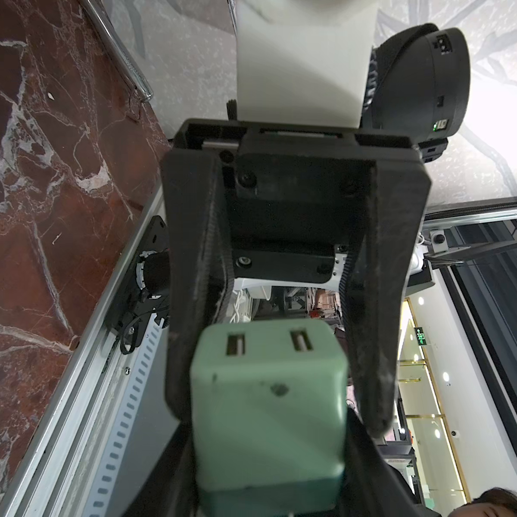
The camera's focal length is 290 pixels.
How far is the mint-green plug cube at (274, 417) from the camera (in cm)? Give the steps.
Actual size ≈ 3.8 cm
Edges: (191, 417), (346, 417)
Apparent size = 346 − 191 = 155 px
Depth = focal length × actual size ÷ apparent size = 290 × 3.8 ÷ 155 = 7.1 cm
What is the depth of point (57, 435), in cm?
29.5
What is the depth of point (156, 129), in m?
0.53
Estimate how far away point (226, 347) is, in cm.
7.7
